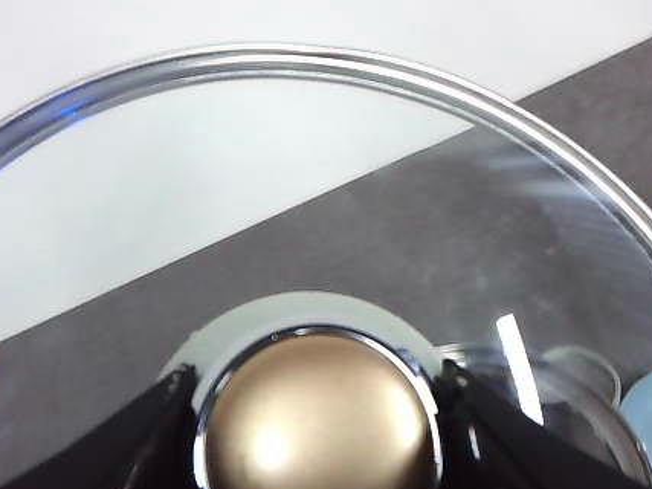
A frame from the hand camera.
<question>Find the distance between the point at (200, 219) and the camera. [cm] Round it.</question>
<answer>It's about 79 centimetres away.</answer>
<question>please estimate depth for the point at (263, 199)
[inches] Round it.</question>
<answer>Roughly 32 inches from the viewpoint.</answer>
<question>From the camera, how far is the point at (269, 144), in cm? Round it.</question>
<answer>78 centimetres from the camera.</answer>
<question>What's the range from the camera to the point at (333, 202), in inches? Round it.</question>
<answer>That's 31 inches.</answer>
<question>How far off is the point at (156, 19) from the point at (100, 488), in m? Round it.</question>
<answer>~0.74 metres</answer>
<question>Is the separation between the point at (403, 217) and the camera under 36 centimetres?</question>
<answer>no</answer>
